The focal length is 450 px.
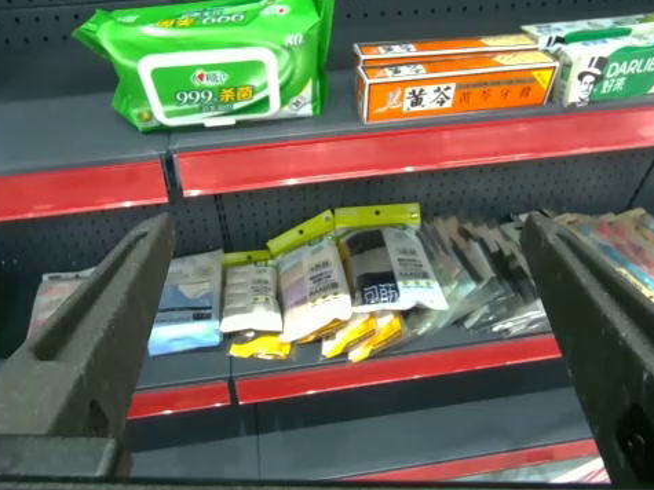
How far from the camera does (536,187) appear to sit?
92.2 cm

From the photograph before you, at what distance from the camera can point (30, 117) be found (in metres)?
0.464

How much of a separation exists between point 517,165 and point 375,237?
0.320m

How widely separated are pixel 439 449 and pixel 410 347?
0.418m

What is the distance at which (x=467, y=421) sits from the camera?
104.0cm

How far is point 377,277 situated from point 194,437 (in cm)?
58.9

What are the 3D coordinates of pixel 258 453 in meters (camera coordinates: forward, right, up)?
(0.987, -0.154, -0.456)

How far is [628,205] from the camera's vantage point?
101.5cm

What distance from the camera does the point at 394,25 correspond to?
64.5cm

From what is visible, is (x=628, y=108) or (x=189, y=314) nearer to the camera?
(x=628, y=108)

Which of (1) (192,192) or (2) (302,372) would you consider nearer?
(1) (192,192)

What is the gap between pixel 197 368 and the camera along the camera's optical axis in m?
0.709

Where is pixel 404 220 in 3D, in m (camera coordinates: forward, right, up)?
(0.830, 0.135, 0.043)

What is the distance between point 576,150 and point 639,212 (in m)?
0.640

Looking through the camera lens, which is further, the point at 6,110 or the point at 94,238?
the point at 94,238

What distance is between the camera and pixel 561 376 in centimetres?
108.2

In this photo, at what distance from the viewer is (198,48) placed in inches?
14.59

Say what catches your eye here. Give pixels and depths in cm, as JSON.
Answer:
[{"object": "green wipes pack", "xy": [209, 59], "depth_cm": 37.3}]
